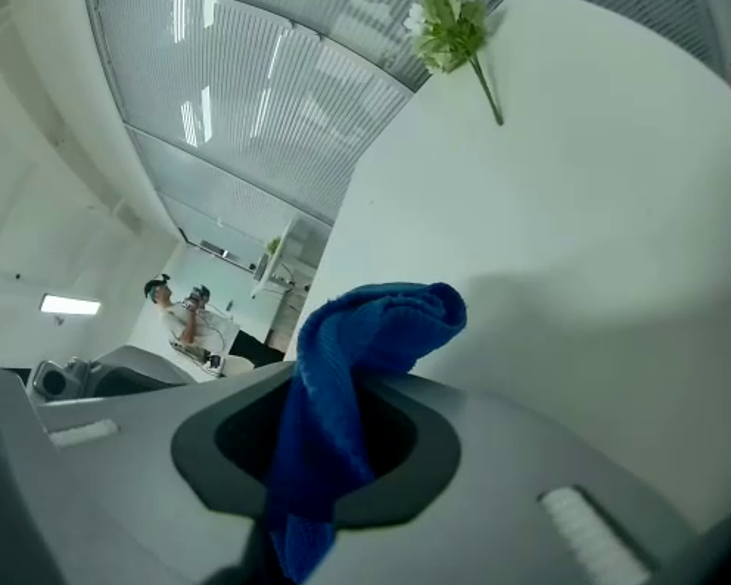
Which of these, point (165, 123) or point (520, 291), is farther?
point (165, 123)

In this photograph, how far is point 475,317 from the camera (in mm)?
143

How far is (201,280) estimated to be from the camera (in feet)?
10.487

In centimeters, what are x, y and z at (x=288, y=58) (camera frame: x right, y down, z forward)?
(-24.2, -83.2, 49.9)

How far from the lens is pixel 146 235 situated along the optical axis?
2.474m

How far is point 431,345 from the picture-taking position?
117 millimetres

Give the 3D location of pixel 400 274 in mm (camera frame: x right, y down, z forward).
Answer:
(36, -18, 232)

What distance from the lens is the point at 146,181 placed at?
1337 millimetres

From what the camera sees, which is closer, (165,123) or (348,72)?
(348,72)

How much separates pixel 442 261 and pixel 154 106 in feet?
5.499

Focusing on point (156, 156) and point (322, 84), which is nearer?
point (322, 84)

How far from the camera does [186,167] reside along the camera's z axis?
1.129 m

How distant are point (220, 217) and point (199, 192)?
0.381 meters

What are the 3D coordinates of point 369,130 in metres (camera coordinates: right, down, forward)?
(0.038, -0.670, 0.788)

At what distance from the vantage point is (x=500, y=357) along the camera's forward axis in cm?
11.9

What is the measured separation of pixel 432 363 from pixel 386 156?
400 millimetres

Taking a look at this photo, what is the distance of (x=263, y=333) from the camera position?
369.3 cm

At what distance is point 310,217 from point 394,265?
1.478 m

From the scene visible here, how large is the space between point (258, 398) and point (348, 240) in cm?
36.0

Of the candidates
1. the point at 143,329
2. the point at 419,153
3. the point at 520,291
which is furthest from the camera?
the point at 143,329

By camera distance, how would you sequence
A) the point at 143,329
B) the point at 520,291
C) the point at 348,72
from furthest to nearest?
1. the point at 143,329
2. the point at 348,72
3. the point at 520,291

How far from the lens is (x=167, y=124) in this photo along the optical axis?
779 millimetres

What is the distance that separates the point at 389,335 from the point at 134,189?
3.082m
